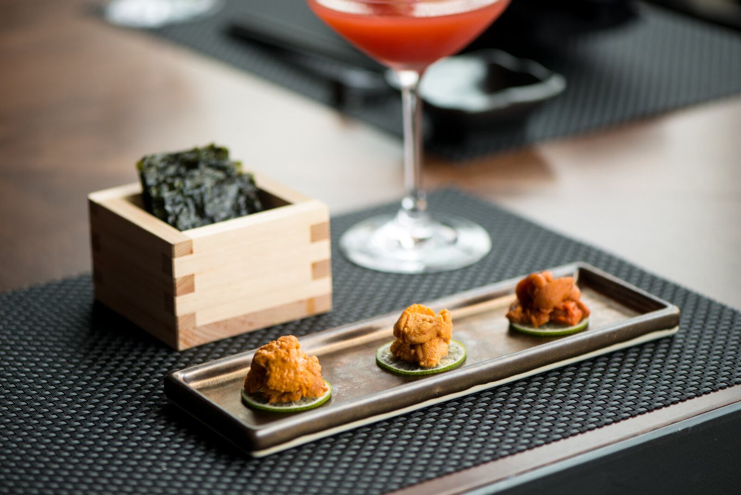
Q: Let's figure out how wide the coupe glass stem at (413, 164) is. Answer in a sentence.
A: Width-wise, the coupe glass stem at (413, 164) comes in at 0.4 inches.
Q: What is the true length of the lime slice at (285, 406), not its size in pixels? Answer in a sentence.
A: The overall length of the lime slice at (285, 406) works out to 1.4 inches.
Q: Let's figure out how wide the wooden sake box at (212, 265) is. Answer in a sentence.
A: The wooden sake box at (212, 265) has a width of 3.2 inches.
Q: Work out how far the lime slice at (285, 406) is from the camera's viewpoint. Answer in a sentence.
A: Looking through the camera, the lime slice at (285, 406) is about 27.8 inches away.
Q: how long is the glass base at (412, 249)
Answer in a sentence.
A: The span of the glass base at (412, 249) along its longest direction is 3.2 inches.
